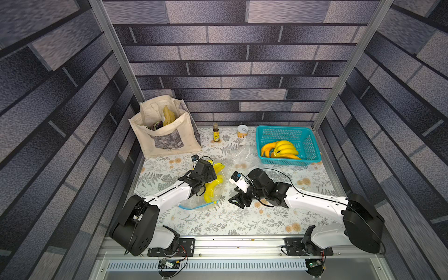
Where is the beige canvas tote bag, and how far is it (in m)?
(181, 135), 0.938 m
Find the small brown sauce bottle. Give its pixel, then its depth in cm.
(216, 134), 109.2 cm
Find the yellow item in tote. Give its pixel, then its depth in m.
(169, 116), 0.959 m
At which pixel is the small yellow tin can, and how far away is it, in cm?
(242, 131), 114.2 cm
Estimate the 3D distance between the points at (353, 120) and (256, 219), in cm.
72.5
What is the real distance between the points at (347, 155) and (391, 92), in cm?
37.5
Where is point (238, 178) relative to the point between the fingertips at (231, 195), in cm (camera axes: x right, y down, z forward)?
2.8, -10.1, -8.7
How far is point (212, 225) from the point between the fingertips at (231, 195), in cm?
17.5
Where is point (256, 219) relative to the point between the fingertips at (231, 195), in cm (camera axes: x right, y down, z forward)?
12.4, 12.8, 3.6
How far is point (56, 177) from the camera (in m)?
0.550
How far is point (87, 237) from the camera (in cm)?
68.0
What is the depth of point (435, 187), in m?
0.546
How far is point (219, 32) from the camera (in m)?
0.810
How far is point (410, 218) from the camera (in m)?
0.625
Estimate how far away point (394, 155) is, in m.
0.677
